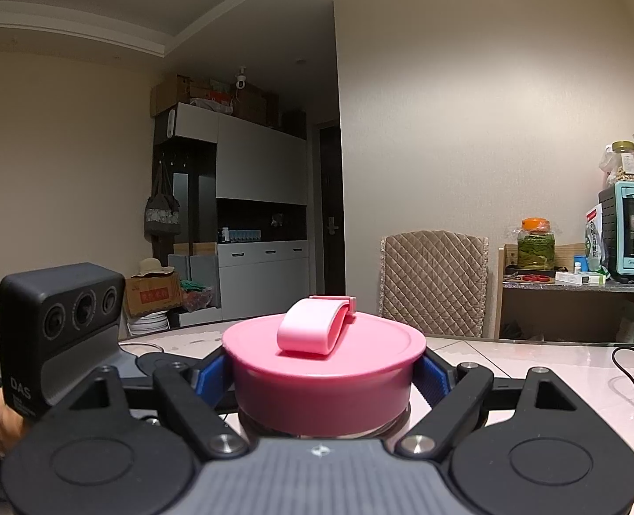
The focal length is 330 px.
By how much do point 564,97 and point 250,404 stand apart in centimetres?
145.2

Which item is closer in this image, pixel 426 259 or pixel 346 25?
pixel 426 259

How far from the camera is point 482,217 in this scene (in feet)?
3.797

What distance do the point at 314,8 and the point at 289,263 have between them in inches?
85.39

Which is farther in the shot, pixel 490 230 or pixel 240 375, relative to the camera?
pixel 490 230

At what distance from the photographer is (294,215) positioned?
3273 millimetres

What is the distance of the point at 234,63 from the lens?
2133 millimetres

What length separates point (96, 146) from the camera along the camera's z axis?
1821 mm

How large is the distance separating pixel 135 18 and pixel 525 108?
2383 mm

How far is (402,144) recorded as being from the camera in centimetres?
133.2

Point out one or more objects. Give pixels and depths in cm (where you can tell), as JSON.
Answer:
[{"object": "strap", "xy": [312, 327], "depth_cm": 11.5}, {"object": "cap", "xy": [325, 371], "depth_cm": 9.9}, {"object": "padded chair", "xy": [434, 278], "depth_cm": 115.8}, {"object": "black cable", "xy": [628, 375]}]

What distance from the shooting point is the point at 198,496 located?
0.038 meters

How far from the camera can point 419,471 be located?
0.044m

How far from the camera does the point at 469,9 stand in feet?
3.464

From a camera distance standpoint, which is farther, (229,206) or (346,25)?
(229,206)

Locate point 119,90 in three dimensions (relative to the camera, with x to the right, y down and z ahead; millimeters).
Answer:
(-1485, -1273, 1896)

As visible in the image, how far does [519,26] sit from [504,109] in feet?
1.463

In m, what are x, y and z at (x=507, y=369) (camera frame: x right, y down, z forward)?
(0.266, 0.154, 0.382)
